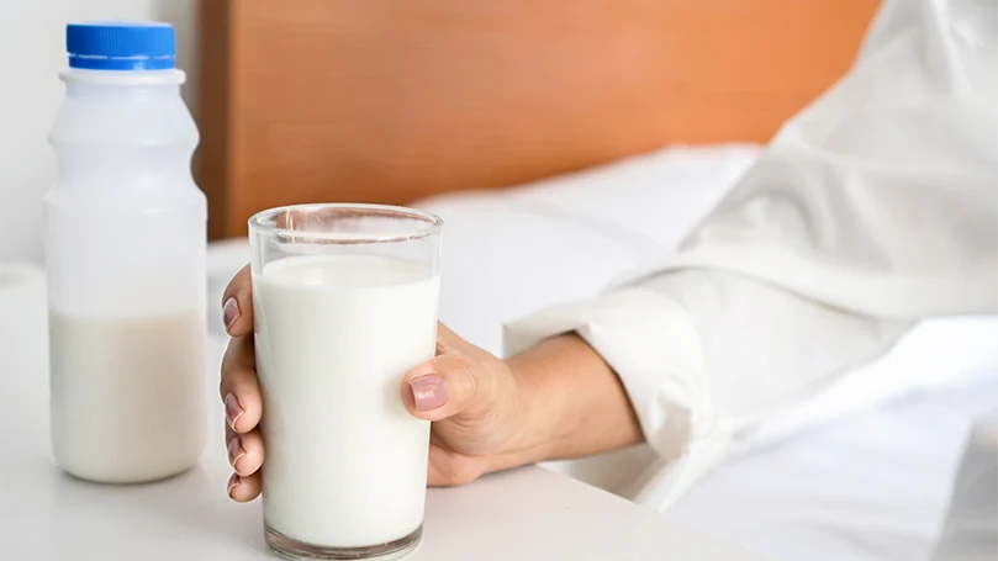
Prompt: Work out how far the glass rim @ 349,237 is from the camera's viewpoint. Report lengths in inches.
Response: I'd say 23.4 in.

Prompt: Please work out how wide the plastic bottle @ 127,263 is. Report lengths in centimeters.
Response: About 6.3 cm.

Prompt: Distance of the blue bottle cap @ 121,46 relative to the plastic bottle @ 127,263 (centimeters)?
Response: Somewhere around 8.6 cm.

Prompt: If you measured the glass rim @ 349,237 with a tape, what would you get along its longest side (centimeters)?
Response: Maybe 7.3 cm.

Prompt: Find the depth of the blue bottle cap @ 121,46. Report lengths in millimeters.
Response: The blue bottle cap @ 121,46 sits about 649 mm away.

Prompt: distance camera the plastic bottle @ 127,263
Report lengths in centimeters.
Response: Somewhere near 66.2 cm.

